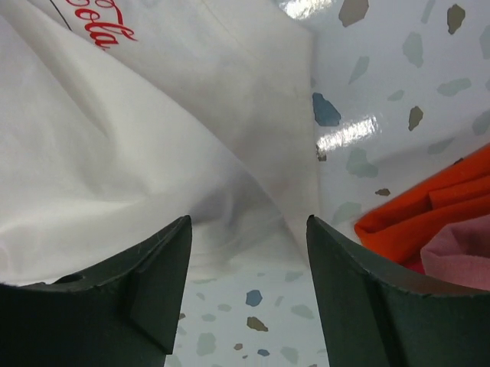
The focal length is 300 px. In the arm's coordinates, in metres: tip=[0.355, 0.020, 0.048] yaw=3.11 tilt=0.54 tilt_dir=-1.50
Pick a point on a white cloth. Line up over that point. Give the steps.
White cloth: pixel (106, 160)
Spot straight below the gripper: (252, 198)
Offset right in the picture ≈ -0.084 m
Offset up in the picture ≈ 0.024 m
Picture right, in the arm's axes = (cos(yaw), sin(yaw)) = (cos(3.11), sin(3.11)) = (-1.000, 0.032)
Picture up, in the arm's axes = (-sin(yaw), cos(yaw)) = (-0.032, -1.000)
Move = offset right × picture right + offset up × picture up = -0.084 × (-1.000, 0.032) + 0.024 × (-0.032, -1.000) = (0.083, -0.027) m
Target = tip + move = (0.355, 0.020) + (0.083, -0.027) = (0.438, -0.007) m
Length of the move = √(0.083² + (-0.027)²) = 0.087 m
Lined up already (within 0.02 m)? 0.087 ≥ 0.02, so no
